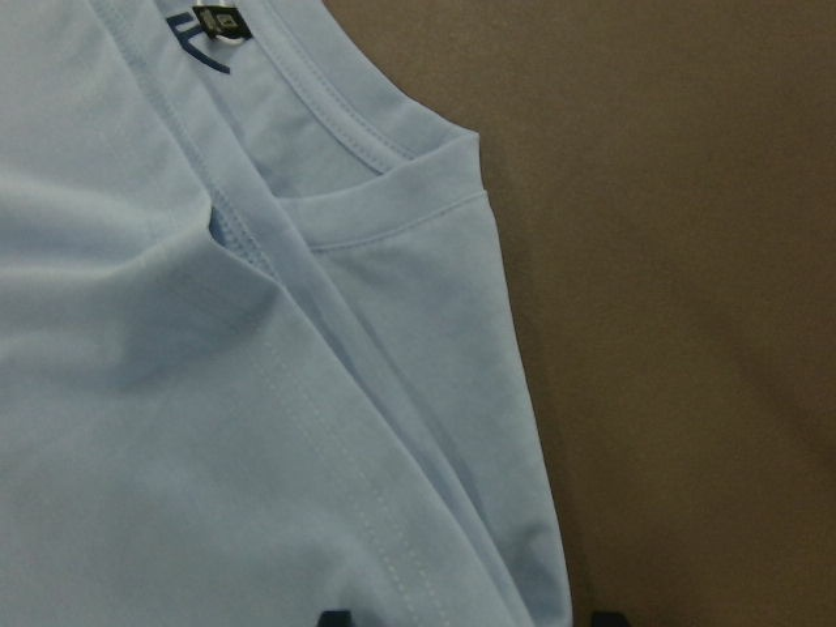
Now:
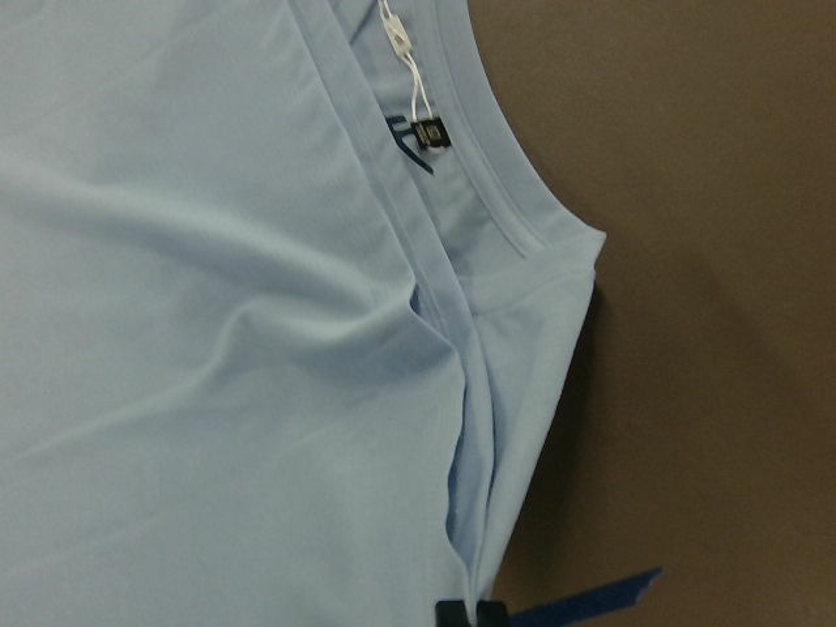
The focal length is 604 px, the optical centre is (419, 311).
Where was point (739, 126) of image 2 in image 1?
out of view
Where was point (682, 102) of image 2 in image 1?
out of view
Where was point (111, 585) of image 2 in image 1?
out of view
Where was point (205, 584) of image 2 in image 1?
out of view
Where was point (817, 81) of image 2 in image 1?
out of view
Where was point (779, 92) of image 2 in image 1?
out of view
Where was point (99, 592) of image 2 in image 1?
out of view
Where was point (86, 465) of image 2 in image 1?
out of view
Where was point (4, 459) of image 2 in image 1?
out of view
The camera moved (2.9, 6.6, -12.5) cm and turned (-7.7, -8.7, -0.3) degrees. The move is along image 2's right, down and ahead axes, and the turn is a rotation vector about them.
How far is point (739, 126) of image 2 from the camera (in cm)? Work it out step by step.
Same point in image 1: out of view, so can't triangulate
Estimated depth ≈ 25.3 cm
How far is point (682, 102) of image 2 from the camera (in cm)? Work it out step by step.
Same point in image 1: out of view, so can't triangulate
Estimated depth ≈ 26.0 cm
